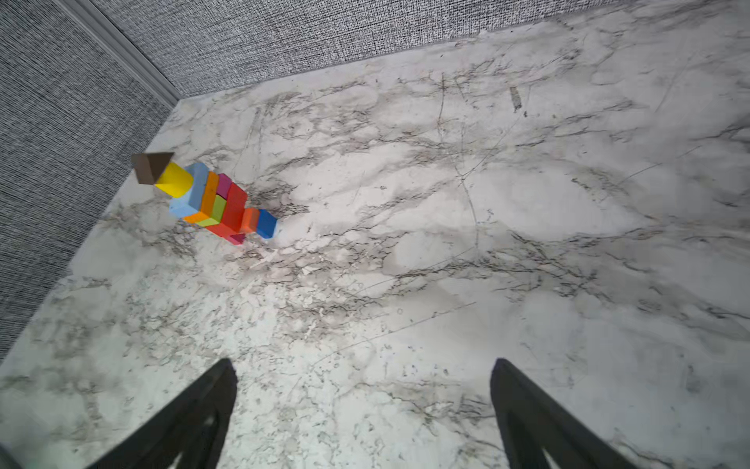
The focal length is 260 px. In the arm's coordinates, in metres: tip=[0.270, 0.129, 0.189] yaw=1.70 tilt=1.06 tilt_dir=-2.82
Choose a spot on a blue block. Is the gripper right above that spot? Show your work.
Blue block: at (183, 206)
Going straight down, the gripper lands at: (426, 388)
Gap right in the picture ≈ -0.224 m
Gap up in the picture ≈ 0.162 m
Picture right, in the arm's axes = (cos(yaw), sin(yaw)) = (cos(1.70), sin(1.70)) = (-0.129, 0.992)
Picture up, in the arm's axes = (-sin(yaw), cos(yaw)) = (-0.992, -0.129)
Move = gap right × picture right + gap up × picture up = -0.224 × (-0.129, 0.992) + 0.162 × (-0.992, -0.129) = (-0.132, -0.243) m
Target = tip + move = (0.270, 0.129) + (-0.132, -0.243) = (0.138, -0.114) m
Distance to move = √((-0.132)² + (-0.243)²) = 0.277 m
Lined up (within 0.02 m)? 0.277 ≥ 0.02, so no
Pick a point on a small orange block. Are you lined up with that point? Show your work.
Small orange block: at (212, 183)
Going straight down, the gripper lands at: (426, 388)
Gap right in the picture ≈ -0.218 m
Gap up in the picture ≈ 0.206 m
Picture right, in the arm's axes = (cos(yaw), sin(yaw)) = (cos(1.70), sin(1.70)) = (-0.129, 0.992)
Picture up, in the arm's axes = (-sin(yaw), cos(yaw)) = (-0.992, -0.129)
Move = gap right × picture right + gap up × picture up = -0.218 × (-0.129, 0.992) + 0.206 × (-0.992, -0.129) = (-0.176, -0.243) m
Target = tip + move = (0.270, 0.129) + (-0.176, -0.243) = (0.094, -0.114) m
Distance to move = √((-0.176)² + (-0.243)²) = 0.300 m
Lined up (within 0.02 m)? 0.300 ≥ 0.02, so no
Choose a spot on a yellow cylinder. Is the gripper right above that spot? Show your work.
Yellow cylinder: at (175, 179)
Going straight down, the gripper lands at: (426, 388)
Gap right in the picture ≈ -0.222 m
Gap up in the picture ≈ 0.182 m
Picture right, in the arm's axes = (cos(yaw), sin(yaw)) = (cos(1.70), sin(1.70)) = (-0.129, 0.992)
Picture up, in the arm's axes = (-sin(yaw), cos(yaw)) = (-0.992, -0.129)
Move = gap right × picture right + gap up × picture up = -0.222 × (-0.129, 0.992) + 0.182 × (-0.992, -0.129) = (-0.152, -0.244) m
Target = tip + move = (0.270, 0.129) + (-0.152, -0.244) = (0.118, -0.115) m
Distance to move = √((-0.152)² + (-0.244)²) = 0.287 m
Lined up (within 0.02 m)? 0.287 ≥ 0.02, so no
